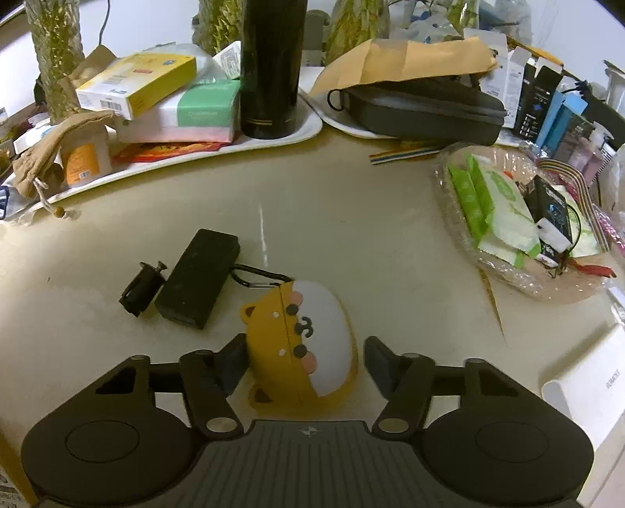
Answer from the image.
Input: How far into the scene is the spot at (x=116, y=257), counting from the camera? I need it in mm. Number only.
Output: 196
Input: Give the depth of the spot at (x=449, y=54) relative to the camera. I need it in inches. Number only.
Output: 8.9
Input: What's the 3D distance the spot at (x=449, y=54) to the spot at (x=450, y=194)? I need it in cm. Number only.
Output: 16.6
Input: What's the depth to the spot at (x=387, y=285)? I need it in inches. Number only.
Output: 8.0
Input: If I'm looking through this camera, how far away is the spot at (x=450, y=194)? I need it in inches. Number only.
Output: 9.6
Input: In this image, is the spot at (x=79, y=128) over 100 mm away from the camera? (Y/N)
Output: Y
